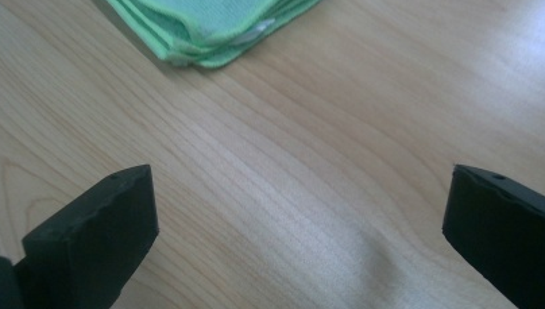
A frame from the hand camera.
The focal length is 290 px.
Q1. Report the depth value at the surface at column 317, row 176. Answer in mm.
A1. 138 millimeters

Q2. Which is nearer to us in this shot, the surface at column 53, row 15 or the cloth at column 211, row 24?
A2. the cloth at column 211, row 24

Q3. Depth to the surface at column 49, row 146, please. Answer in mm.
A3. 144 millimeters

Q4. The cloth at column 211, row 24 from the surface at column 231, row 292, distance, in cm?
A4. 13.6 centimeters

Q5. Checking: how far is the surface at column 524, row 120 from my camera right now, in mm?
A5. 155 millimeters

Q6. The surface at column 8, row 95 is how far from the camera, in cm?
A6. 15.9 centimeters

